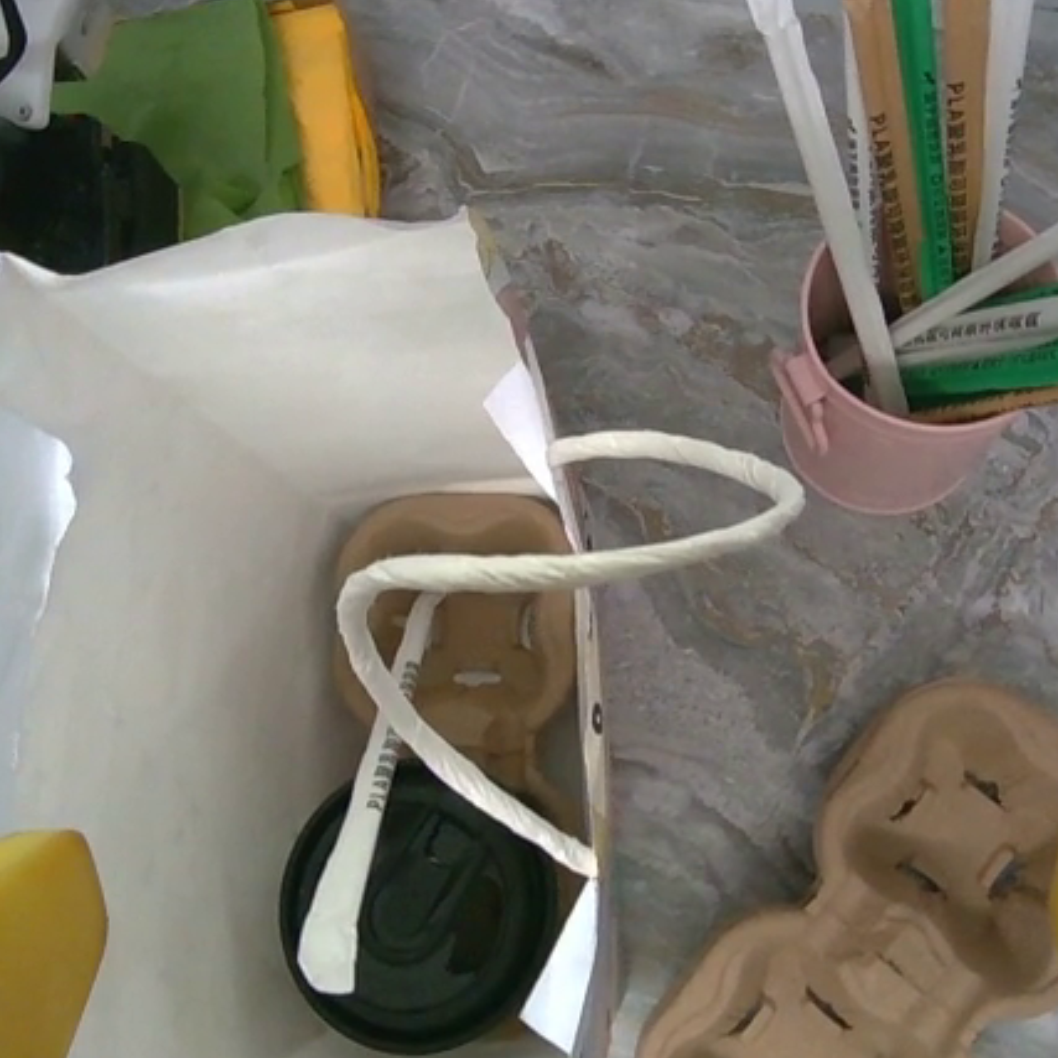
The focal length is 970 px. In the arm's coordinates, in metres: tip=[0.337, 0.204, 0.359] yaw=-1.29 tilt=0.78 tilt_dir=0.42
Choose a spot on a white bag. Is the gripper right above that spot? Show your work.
White bag: at (159, 444)
Where the gripper would land: (690, 840)
Offset right in the picture ≈ -0.143 m
Offset up in the picture ≈ 0.115 m
Picture right, in the arm's axes = (cos(yaw), sin(yaw)) = (cos(-1.29), sin(-1.29)) = (0.277, -0.961)
Picture up, in the arm's axes = (-sin(yaw), cos(yaw)) = (0.961, 0.277)
Move = offset right * picture right + offset up * picture up = -0.143 * (0.277, -0.961) + 0.115 * (0.961, 0.277) = (0.071, 0.169) m
Goal = tip + move = (0.337, 0.204) + (0.071, 0.169) = (0.408, 0.373) m
Length of the move = sqrt(0.071^2 + 0.169^2) = 0.183 m
Lined up (within 0.02 m)? 0.183 >= 0.02, so no
